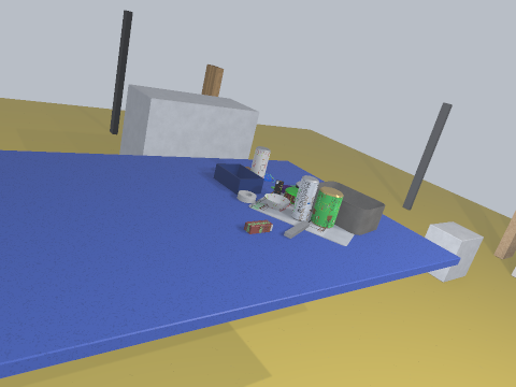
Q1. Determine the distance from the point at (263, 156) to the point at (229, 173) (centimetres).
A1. 14.9

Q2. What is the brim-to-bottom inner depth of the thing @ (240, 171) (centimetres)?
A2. 5.1

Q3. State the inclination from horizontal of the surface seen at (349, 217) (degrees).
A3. 90

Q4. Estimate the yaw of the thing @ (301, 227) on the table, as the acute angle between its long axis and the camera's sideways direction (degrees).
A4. 60

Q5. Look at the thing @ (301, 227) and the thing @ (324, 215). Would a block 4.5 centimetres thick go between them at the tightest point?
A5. no

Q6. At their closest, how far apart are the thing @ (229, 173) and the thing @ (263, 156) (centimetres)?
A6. 1.8

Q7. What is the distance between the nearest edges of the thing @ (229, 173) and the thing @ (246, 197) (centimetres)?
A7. 1.2

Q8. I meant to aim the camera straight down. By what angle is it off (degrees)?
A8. 71

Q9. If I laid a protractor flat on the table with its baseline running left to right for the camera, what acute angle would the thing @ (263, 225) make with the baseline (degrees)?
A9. 37

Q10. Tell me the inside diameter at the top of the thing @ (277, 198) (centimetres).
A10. 8.1

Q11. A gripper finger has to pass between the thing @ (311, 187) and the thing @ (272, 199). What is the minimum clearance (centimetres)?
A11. 2.1

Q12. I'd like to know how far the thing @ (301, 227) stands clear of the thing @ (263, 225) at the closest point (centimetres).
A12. 3.6

